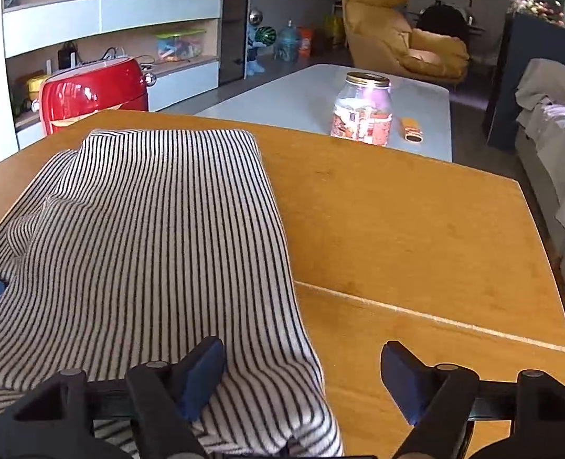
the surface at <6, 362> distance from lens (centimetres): 14.2
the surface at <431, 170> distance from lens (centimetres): 39.8
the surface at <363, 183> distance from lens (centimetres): 35.5
